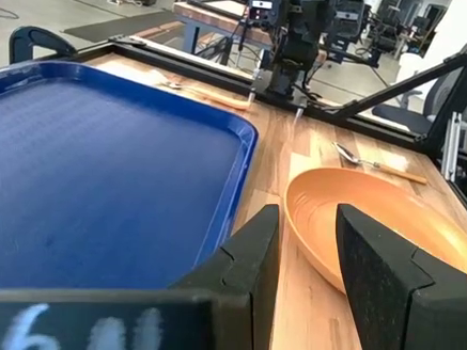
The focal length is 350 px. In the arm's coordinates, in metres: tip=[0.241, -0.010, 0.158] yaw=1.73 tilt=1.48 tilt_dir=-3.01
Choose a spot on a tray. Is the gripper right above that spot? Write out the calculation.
Tray: pixel (93, 166)
Going straight down, the gripper lands: below the image
Offset right in the image ~ -0.179 m
Offset up in the image ~ 0.253 m
Image right, in the arm's axes = (cos(yaw), sin(yaw)) = (cos(1.73), sin(1.73)) = (-0.159, 0.987)
Image up, in the arm's axes = (-sin(yaw), cos(yaw)) = (-0.987, -0.159)
Move = offset right * image right + offset up * image up = -0.179 * (-0.159, 0.987) + 0.253 * (-0.987, -0.159) = (-0.221, -0.217) m
New position = tip + move = (0.241, -0.010) + (-0.221, -0.217) = (0.020, -0.227) m
Length of the move = sqrt((-0.221)**2 + (-0.217)**2) = 0.310 m
Lined up (within 0.02 m)? 0.310 >= 0.02, so no
